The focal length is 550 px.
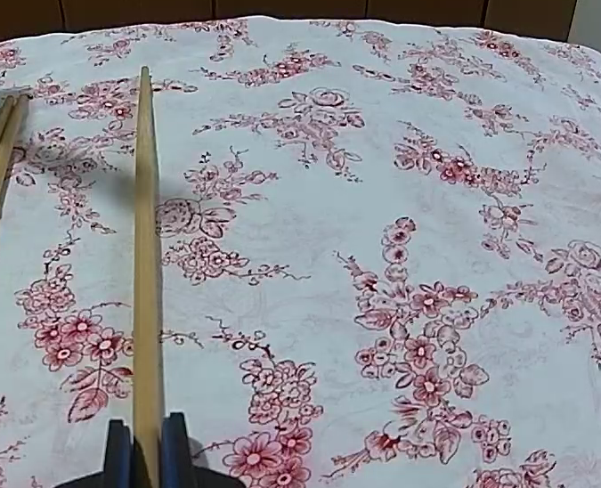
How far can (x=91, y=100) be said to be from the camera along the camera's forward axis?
241 mm

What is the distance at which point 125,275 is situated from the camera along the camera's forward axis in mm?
164

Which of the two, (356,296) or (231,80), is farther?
(231,80)

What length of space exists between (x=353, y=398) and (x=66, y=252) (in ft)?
0.337

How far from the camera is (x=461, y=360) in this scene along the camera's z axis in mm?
156

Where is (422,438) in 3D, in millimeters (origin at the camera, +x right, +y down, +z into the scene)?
(34, 49, 136)

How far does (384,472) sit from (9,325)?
0.114 m

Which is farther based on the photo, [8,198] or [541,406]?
[8,198]

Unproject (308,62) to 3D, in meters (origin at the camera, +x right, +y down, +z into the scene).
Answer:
(0.008, -0.099, 0.291)

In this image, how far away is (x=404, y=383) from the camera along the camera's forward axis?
14.8 centimetres

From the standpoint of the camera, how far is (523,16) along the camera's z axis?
152.8cm

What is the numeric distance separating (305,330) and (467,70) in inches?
9.11

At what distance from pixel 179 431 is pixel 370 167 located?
14.6 cm

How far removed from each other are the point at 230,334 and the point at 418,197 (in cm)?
10.1

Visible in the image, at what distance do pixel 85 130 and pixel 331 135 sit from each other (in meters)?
0.107

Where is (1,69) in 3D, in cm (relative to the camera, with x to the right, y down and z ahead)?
(-15.9, -10.2, 26.1)

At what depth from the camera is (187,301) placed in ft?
0.523

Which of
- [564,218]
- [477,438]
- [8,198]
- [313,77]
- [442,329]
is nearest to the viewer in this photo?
[477,438]

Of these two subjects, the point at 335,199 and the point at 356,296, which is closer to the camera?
the point at 356,296

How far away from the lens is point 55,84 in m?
0.250

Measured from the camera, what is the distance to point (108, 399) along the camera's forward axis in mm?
131

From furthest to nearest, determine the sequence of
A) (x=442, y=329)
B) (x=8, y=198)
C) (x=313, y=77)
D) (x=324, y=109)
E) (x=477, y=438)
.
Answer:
(x=313, y=77)
(x=324, y=109)
(x=8, y=198)
(x=442, y=329)
(x=477, y=438)

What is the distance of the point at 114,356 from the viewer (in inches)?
5.56
